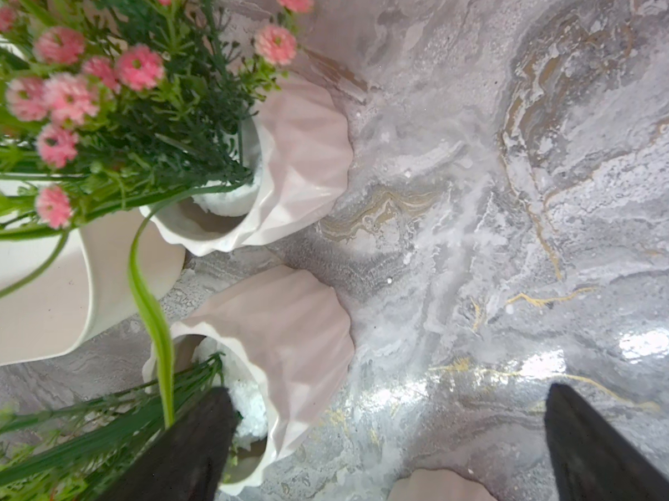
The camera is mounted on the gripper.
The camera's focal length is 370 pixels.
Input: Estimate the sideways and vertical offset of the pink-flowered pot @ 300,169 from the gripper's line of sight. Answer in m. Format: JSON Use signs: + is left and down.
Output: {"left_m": 0.040, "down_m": -0.020}
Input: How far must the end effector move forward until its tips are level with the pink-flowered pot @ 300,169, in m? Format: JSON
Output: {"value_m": 0.099}
